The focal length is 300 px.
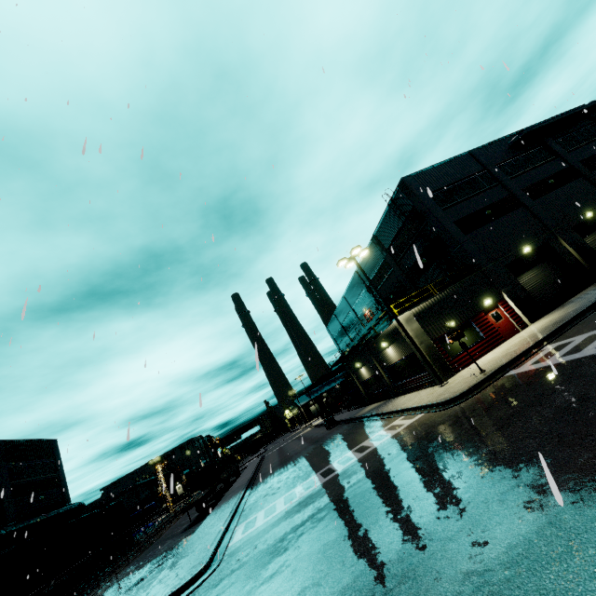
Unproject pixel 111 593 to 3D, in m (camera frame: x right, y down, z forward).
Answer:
(-10.52, 16.67, 16.80)

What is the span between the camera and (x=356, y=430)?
22.4 metres

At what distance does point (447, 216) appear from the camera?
946 inches

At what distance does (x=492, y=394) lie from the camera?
11.4 metres

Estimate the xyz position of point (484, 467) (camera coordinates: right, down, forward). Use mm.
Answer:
(4092, 3725, 6531)

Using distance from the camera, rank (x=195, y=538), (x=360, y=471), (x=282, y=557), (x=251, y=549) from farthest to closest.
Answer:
(x=195, y=538), (x=360, y=471), (x=251, y=549), (x=282, y=557)

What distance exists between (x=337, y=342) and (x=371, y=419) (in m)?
37.6

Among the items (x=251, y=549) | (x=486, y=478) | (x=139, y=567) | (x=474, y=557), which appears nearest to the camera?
(x=474, y=557)

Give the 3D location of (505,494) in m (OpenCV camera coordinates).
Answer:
(3.65, 3.47, 5.25)

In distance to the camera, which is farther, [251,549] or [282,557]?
[251,549]

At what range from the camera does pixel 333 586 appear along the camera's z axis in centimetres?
558

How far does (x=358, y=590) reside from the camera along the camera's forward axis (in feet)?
16.6

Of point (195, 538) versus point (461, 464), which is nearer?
point (461, 464)

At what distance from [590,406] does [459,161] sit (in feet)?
87.7

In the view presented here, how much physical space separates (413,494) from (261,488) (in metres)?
18.4

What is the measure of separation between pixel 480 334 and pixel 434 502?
17.0 meters

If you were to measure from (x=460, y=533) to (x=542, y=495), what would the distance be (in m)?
1.42

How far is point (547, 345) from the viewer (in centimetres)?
1379

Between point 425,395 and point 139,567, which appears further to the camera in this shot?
point 139,567

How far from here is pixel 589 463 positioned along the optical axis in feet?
15.8

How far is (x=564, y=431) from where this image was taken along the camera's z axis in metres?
6.09

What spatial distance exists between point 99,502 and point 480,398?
9651cm

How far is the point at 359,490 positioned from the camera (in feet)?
31.8
